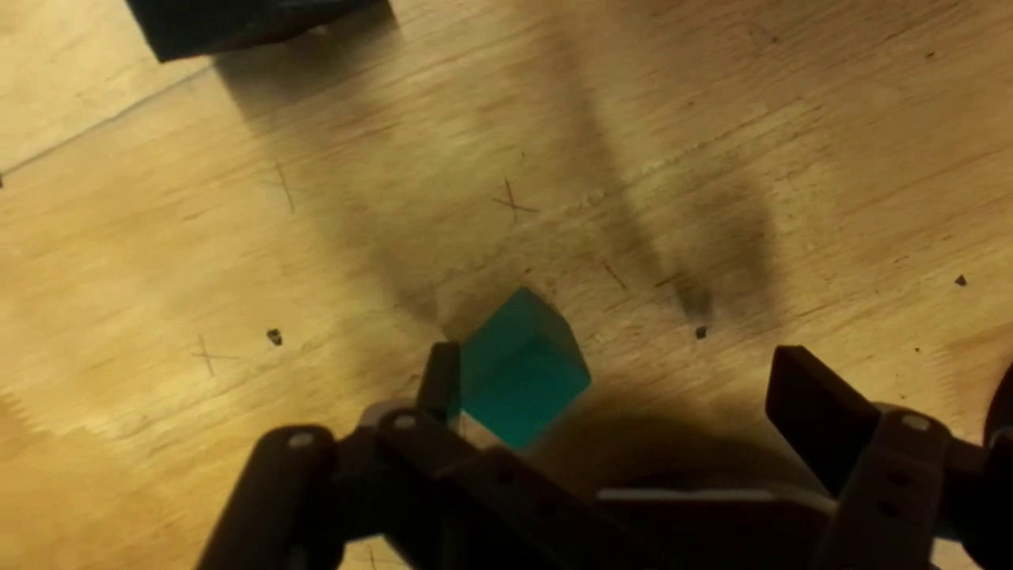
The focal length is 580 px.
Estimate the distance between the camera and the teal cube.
0.162 meters.
